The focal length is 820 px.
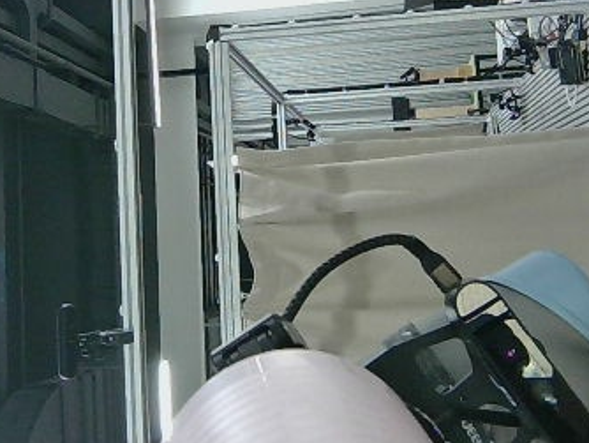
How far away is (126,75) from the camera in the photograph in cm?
137.6

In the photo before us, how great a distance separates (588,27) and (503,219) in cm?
53.2

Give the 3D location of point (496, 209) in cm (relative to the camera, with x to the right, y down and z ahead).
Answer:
(46.4, -3.0, 190.6)

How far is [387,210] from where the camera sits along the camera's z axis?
6.382 feet

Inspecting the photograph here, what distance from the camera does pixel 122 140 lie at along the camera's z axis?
138.3 centimetres

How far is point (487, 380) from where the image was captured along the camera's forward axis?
0.383 m

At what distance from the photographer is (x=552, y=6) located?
76.60 inches

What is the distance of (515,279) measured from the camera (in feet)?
1.460

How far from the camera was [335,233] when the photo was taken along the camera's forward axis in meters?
1.969

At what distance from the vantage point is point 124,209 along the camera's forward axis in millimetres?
1400

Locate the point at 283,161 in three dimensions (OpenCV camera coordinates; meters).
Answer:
(-0.028, -0.146, 1.977)

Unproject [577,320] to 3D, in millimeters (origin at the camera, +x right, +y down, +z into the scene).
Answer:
(145, 50, 432)

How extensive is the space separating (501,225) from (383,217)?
26.9cm

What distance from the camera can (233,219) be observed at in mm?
2007

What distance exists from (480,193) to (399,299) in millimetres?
312
